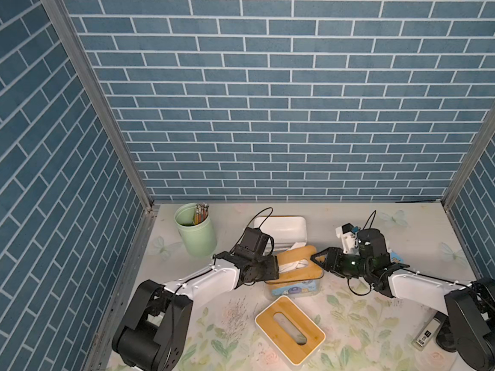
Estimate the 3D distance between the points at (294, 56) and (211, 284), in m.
0.653
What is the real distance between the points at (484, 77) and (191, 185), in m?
1.018
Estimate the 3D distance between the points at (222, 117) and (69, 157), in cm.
43.5
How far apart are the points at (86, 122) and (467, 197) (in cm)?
127.5
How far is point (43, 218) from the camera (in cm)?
73.1
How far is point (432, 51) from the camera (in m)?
0.846
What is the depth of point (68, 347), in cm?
81.7
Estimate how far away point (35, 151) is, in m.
0.709
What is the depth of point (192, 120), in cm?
99.5
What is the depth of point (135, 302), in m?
0.496
